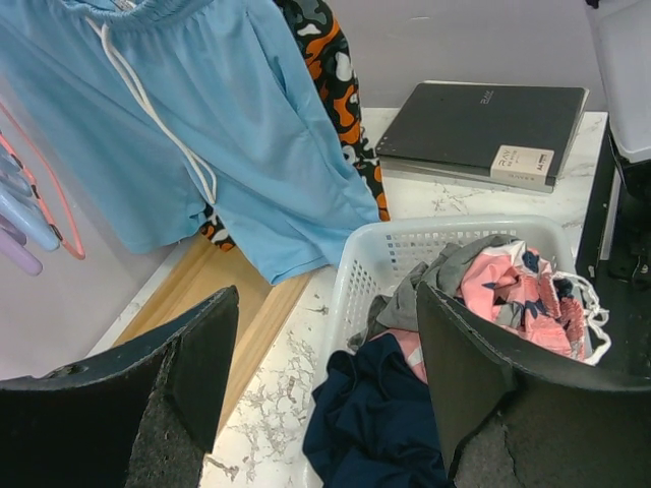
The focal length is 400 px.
Operator: farther from camera: the point at 457,219 or the point at 451,36?
Robot: The point at 451,36.
Operator: What is the Euclidean distance between the point at 284,270 and the point at 457,219?
Robot: ~27.4 cm.
Operator: How far does the camera sit from the point at 216,110?
Robot: ~46.9 cm.
Operator: What distance separates the point at 554,311 from the camera?
Robot: ~38.0 cm.
Operator: What depth would a depth sensor at the camera report for the point at 172,89?
Robot: ~46.1 cm.
